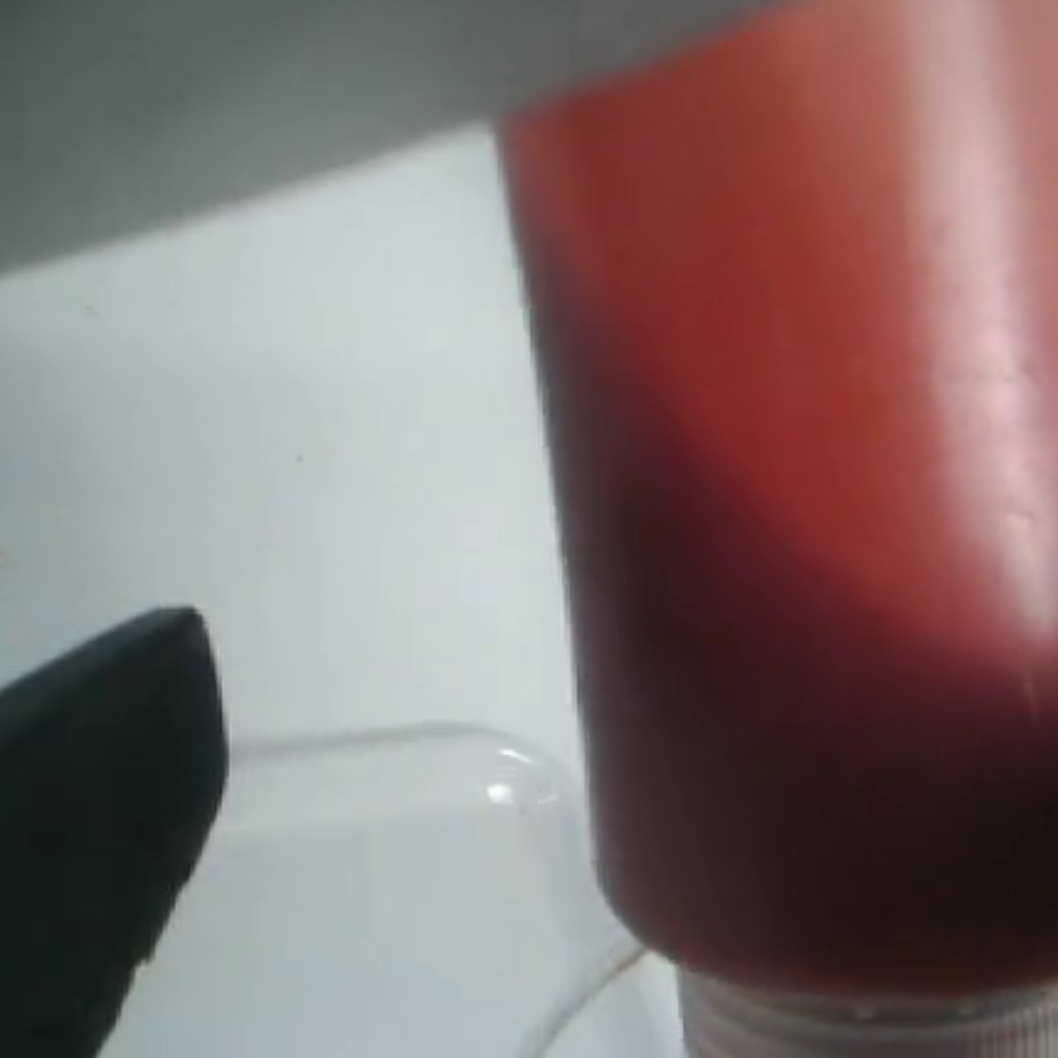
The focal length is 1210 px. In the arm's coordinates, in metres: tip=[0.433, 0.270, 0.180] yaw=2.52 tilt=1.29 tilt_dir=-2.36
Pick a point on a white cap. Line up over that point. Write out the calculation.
White cap: pixel (896, 1019)
Spot straight below the gripper: (711, 759)
Offset right in the picture ~ 0.011 m
Offset up in the picture ~ -0.027 m
Picture right, in the arm's axes = (cos(yaw), sin(yaw)) = (cos(2.52), sin(2.52)) = (-0.813, 0.582)
Picture up, in the arm's axes = (-sin(yaw), cos(yaw)) = (-0.582, -0.813)
Move = offset right * picture right + offset up * picture up = 0.011 * (-0.813, 0.582) + (-0.027) * (-0.582, -0.813) = (0.007, 0.028) m
Goal = tip + move = (0.433, 0.270) + (0.007, 0.028) = (0.440, 0.298) m
Length of the move = sqrt(0.007**2 + 0.028**2) = 0.029 m
Lined up to begin with (within 0.02 m)? 0.029 >= 0.02, so no
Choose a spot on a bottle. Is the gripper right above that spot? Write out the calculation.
Bottle: pixel (859, 492)
Spot straight below the gripper: (711, 759)
Offset right in the picture ~ -0.011 m, after correcting for the viewing angle (in raw pixels, the point is right of the landing spot)
Offset up in the picture ~ -0.003 m
Picture right, in the arm's axes = (cos(yaw), sin(yaw)) = (cos(2.52), sin(2.52)) = (-0.813, 0.582)
Picture up, in the arm's axes = (-sin(yaw), cos(yaw)) = (-0.582, -0.813)
Move = offset right * picture right + offset up * picture up = -0.011 * (-0.813, 0.582) + (-0.003) * (-0.582, -0.813) = (0.011, -0.004) m
Goal = tip + move = (0.433, 0.270) + (0.011, -0.004) = (0.444, 0.266) m
Length of the move = sqrt(0.011**2 + (-0.004)**2) = 0.012 m
Lined up (within 0.02 m)? 0.012 < 0.02, so yes
